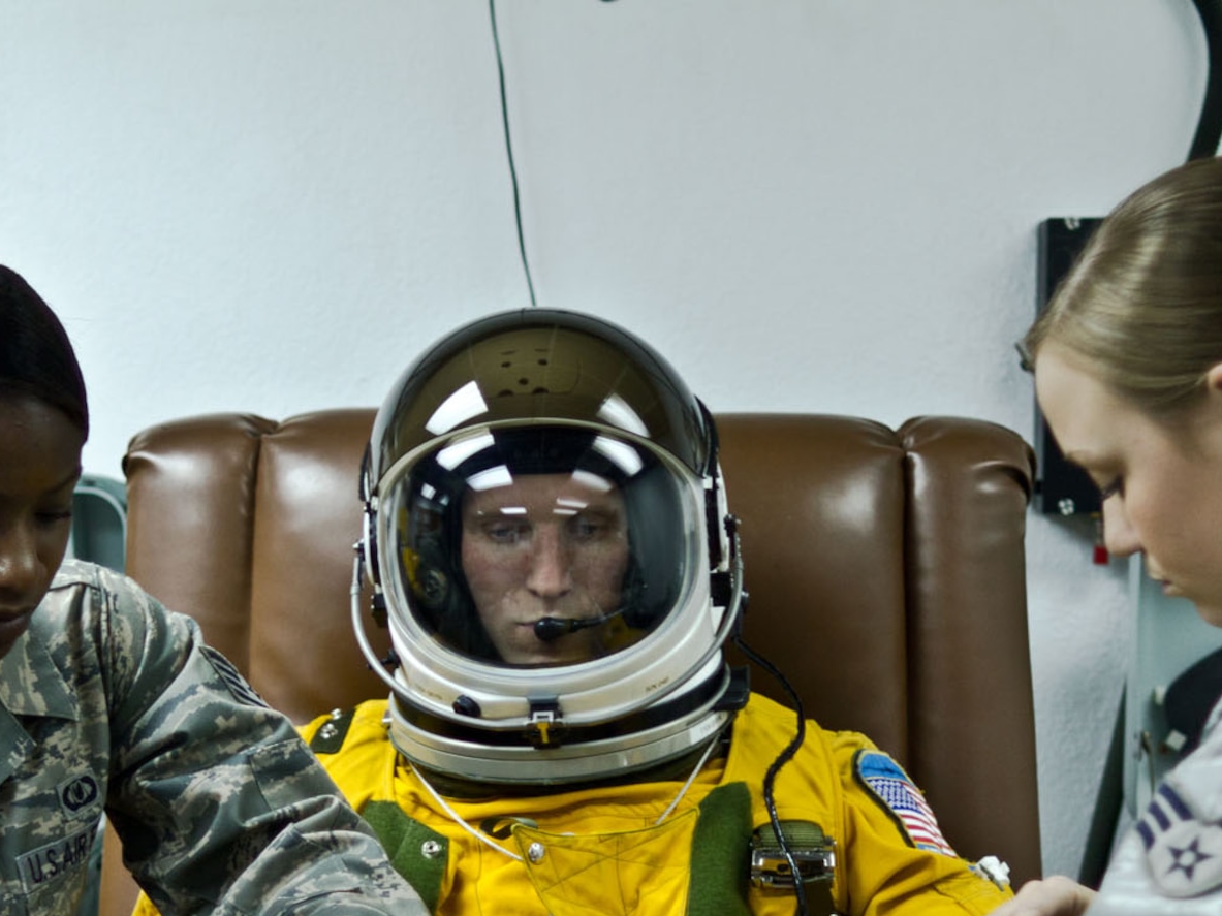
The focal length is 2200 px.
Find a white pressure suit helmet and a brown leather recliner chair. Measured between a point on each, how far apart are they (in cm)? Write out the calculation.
White pressure suit helmet: at (547, 555), depth ≈ 168.8 cm
Brown leather recliner chair: at (814, 586), depth ≈ 186.8 cm
Difference in the image plane ≈ 22.5 cm
Depth difference = 186.8 − 168.8 = 18.0 cm
Total distance = √(difference in the image plane² + depth difference²) = √(22.5² + 18.0²) = 28.8 cm
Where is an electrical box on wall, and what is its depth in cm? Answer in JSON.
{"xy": [1045, 451], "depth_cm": 227.2}
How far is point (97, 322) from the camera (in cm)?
234.1
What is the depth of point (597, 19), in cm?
222.2
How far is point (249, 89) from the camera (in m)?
2.271
